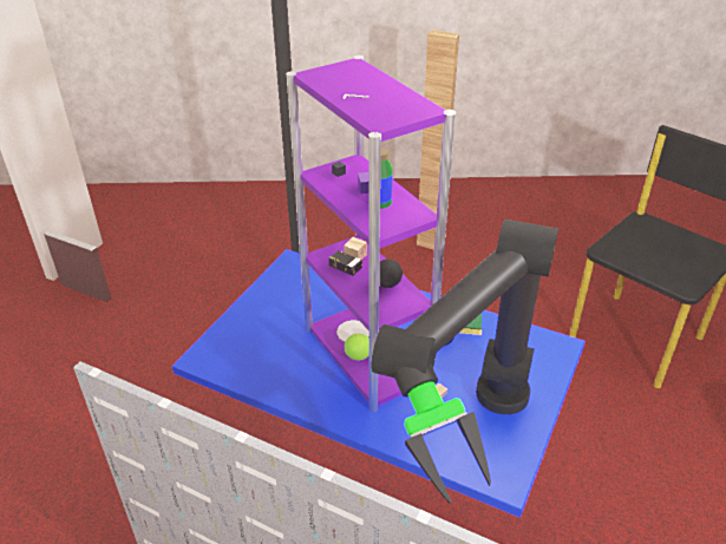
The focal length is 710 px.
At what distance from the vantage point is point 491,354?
63.04 inches

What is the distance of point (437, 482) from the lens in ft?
4.02

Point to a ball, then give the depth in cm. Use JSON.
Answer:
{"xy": [390, 273], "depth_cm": 158.4}

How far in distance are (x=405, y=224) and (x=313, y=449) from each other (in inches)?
55.73

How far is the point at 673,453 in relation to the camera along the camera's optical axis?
2582mm

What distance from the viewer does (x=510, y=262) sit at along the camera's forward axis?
1340mm

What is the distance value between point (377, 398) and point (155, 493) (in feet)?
1.85

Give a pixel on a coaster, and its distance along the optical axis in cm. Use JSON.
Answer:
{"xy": [351, 329], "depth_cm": 185.2}

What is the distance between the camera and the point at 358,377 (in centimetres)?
172.7

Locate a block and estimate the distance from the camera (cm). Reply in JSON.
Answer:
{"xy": [355, 248], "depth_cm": 168.3}

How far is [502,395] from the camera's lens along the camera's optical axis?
1.65 m

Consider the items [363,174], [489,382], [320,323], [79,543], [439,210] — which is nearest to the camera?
[439,210]

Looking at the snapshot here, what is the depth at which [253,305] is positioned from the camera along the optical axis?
6.443 ft

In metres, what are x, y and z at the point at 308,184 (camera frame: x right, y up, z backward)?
(-0.120, 0.193, -1.558)

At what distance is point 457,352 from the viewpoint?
1.82 metres

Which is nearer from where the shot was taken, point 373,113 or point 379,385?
point 373,113

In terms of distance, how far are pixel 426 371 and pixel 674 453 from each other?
1.70 meters

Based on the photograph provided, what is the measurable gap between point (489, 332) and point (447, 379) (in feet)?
0.69

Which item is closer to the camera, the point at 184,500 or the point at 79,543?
the point at 184,500

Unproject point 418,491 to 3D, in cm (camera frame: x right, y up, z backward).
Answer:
(19.1, -75.7, -245.6)
